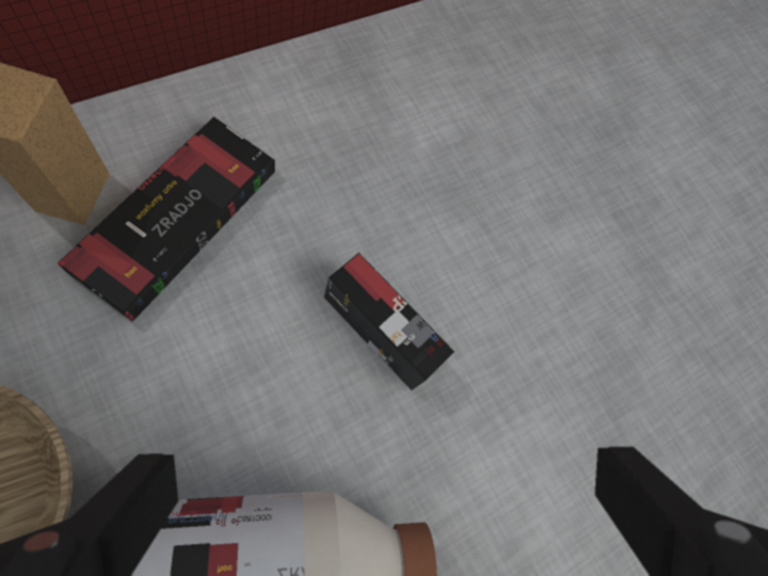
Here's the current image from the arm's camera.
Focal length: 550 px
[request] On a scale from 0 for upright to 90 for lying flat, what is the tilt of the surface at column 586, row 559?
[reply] 90°.
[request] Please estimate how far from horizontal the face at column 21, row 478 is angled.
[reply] 0°.
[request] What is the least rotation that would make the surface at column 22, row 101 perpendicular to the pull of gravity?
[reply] 0°.
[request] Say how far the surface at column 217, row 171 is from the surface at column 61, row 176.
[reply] 2.9 inches.
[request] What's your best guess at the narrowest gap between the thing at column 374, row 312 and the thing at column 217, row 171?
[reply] 2.7 inches.
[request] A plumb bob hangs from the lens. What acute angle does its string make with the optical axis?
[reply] 21°.
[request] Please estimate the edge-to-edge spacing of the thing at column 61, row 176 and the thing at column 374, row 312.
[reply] 5.1 inches.
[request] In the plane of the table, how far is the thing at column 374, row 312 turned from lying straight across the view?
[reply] 46°.
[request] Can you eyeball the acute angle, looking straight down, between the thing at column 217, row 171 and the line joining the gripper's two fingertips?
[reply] 54°.
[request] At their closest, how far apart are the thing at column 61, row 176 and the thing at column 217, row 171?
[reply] 0.5 inches.
